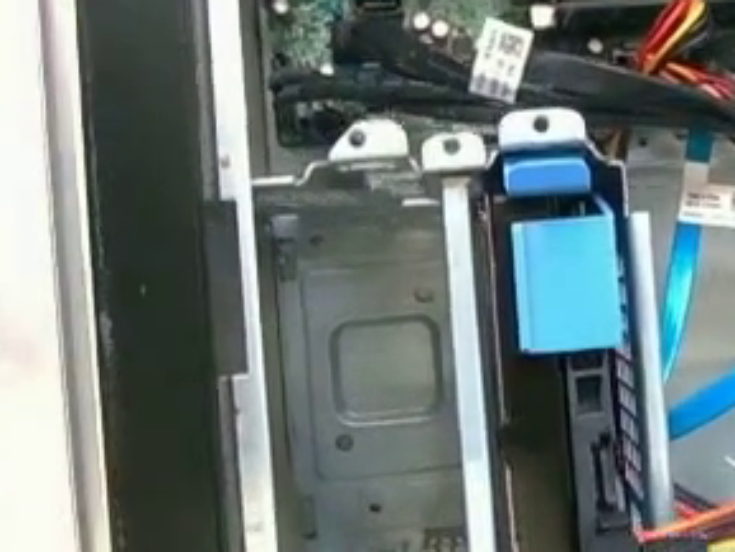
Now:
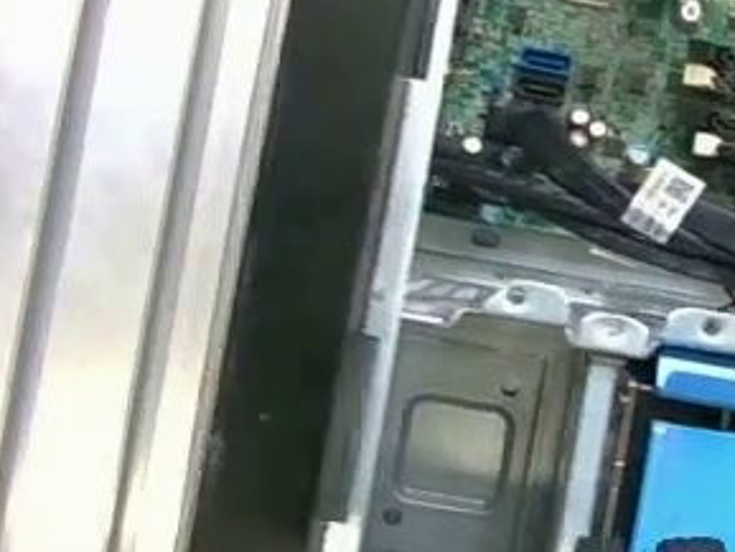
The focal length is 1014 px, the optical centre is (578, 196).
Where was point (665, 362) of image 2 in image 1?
[507, 167]
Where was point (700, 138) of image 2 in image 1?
[535, 11]
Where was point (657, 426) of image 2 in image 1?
[515, 227]
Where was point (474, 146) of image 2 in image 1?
[327, 70]
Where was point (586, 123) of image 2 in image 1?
[428, 26]
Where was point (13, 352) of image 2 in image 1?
out of view
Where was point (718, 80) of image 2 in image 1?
out of view
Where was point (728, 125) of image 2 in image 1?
out of view
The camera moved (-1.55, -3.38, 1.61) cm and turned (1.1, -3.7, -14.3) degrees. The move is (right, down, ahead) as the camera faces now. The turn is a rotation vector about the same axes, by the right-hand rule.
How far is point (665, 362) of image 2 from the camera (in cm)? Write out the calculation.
In image 1: (507, 167)
Lens distortion: small
Corrected for the turn = (507, 167) rotated by (-1.1, 3.7, 14.3) degrees = (579, 178)
Parallax in y = 178 - 362 = -184 px
Pixels from centre = 178 - 196 = -18 px
Depth = (focal length * move down - pixels from centre * move ahead) / parallax = (1014 * (-3.38) - (-18) * 1.61) / (-184) = (-3427.32 - (-28.98)) / (-184) = -3398.34 / (-184) = 18.5 cm
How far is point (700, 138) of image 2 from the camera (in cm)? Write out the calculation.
In image 1: (535, 11)
Lens distortion: small
Corrected for the turn = (535, 11) rotated by (-1.1, 3.7, 14.3) degrees = (644, 34)
Parallax in y = 34 - 138 = -104 px
Pixels from centre = 34 - 196 = -162 px
Depth = (focal length * move down - pixels from centre * move ahead) / parallax = (1014 * (-3.38) - (-162) * 1.61) / (-104) = (-3427.32 - (-260.82)) / (-104) = -3166.5 / (-104) = 30.4 cm
